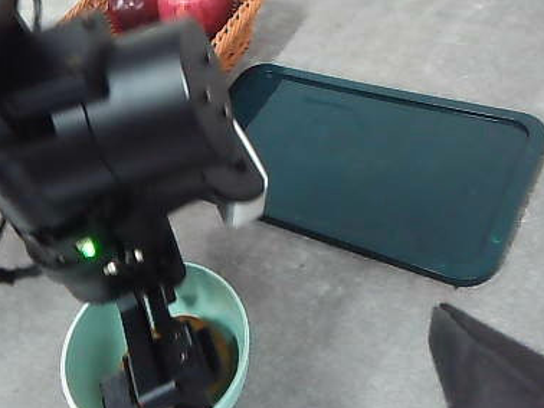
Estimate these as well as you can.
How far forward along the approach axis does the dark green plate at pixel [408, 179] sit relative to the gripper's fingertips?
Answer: Around 35.6 cm forward.
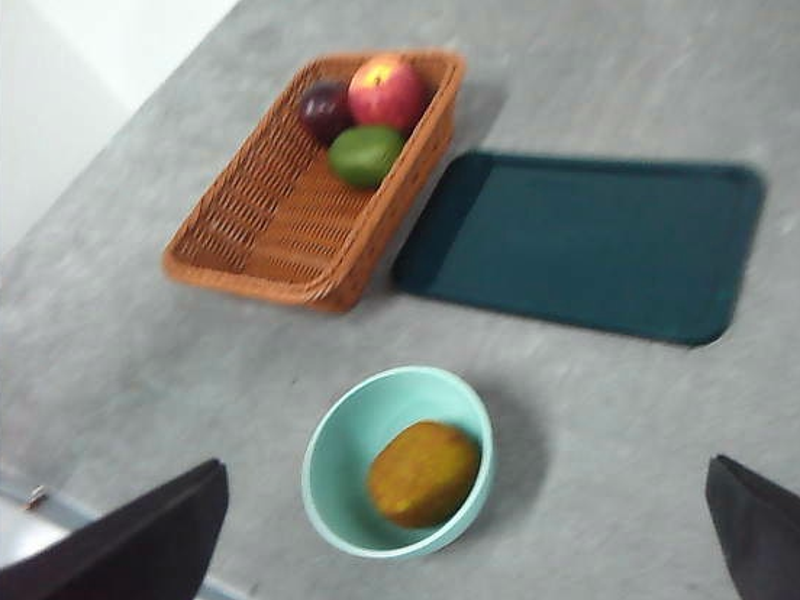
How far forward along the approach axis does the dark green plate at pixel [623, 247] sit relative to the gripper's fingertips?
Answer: Around 37.0 cm forward.
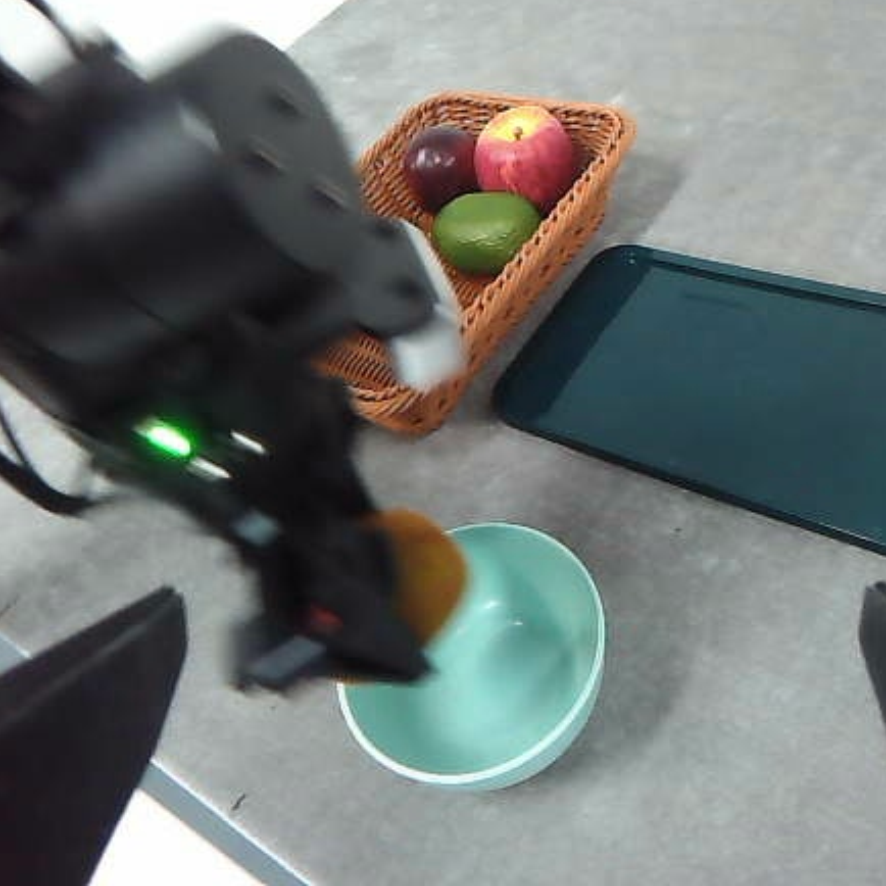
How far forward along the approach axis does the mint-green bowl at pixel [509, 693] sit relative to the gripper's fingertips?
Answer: Around 24.7 cm forward.
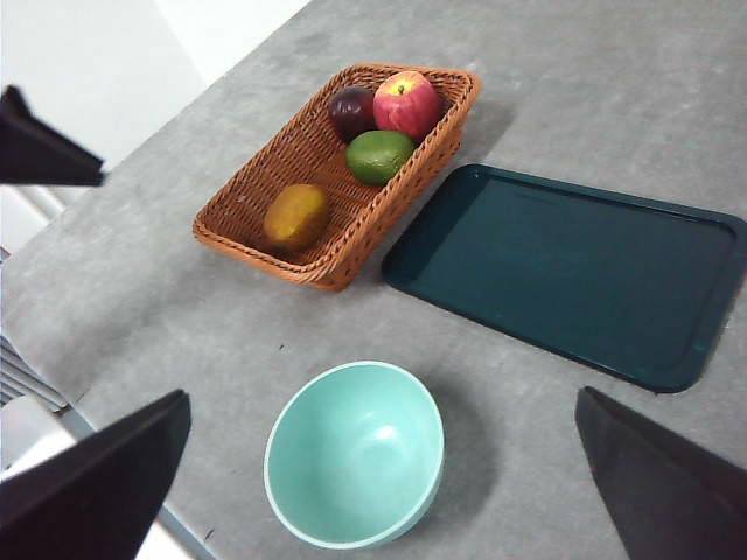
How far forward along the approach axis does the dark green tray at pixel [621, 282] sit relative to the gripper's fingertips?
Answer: Around 27.1 cm forward.
